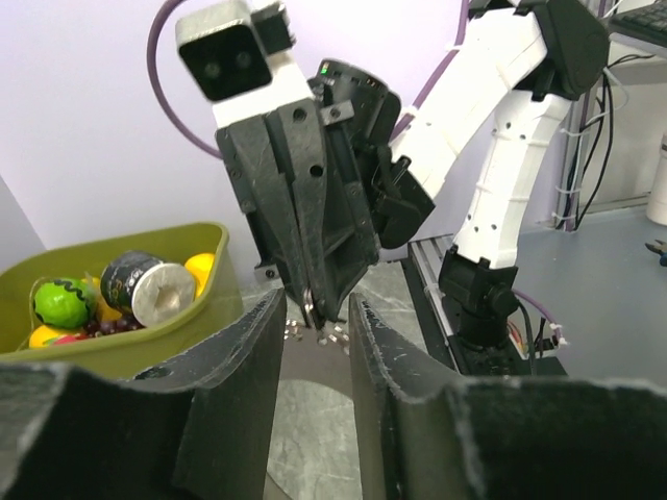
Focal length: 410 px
gap fingertips the green bin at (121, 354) (cm): 41.9
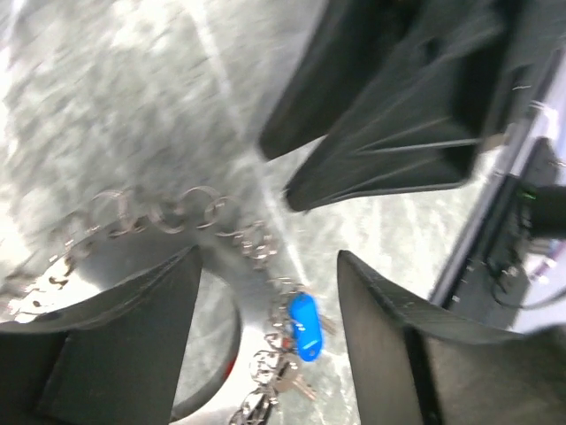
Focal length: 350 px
gap fingertips the blue key (cm): 10.1
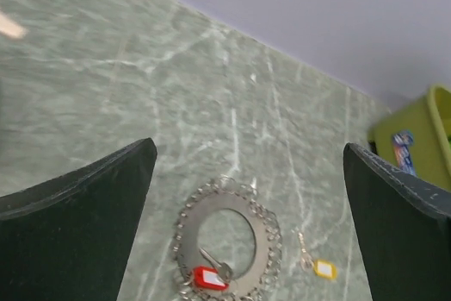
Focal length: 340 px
gap fingertips the yellow-tagged key at (324, 268) (cm): 43.2
